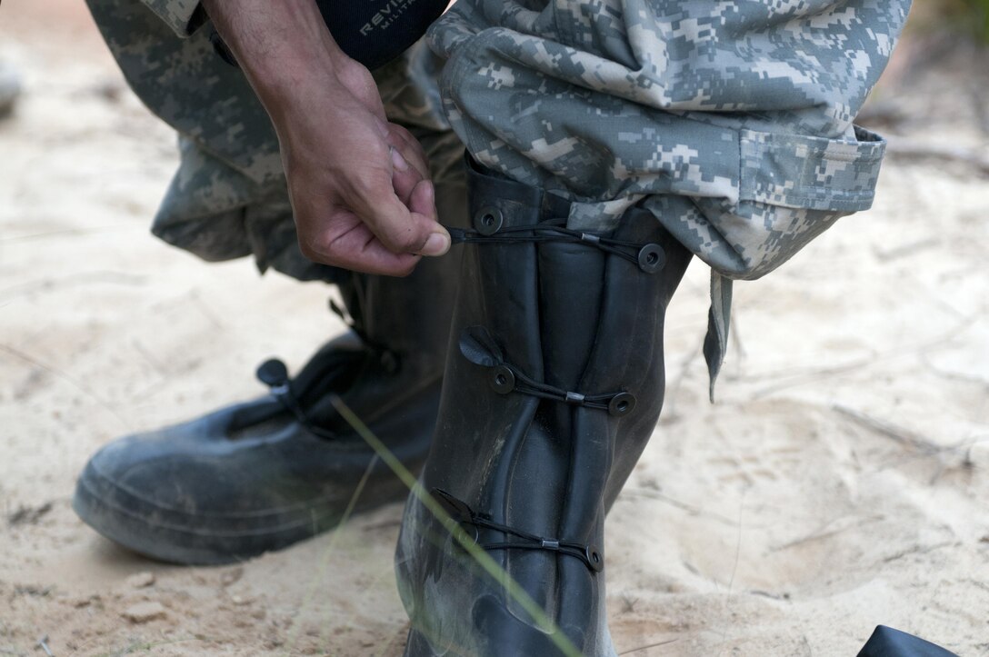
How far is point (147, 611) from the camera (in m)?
2.35
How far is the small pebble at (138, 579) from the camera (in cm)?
240.8
